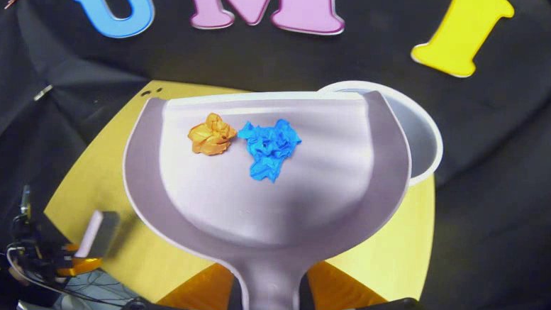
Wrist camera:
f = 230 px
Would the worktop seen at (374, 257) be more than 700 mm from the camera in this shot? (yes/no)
no
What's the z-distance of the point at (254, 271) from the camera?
117 mm
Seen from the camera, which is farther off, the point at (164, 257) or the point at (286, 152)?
the point at (164, 257)
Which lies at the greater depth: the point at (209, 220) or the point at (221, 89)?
the point at (221, 89)
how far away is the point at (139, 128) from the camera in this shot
162 mm
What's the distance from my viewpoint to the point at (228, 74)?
634 mm
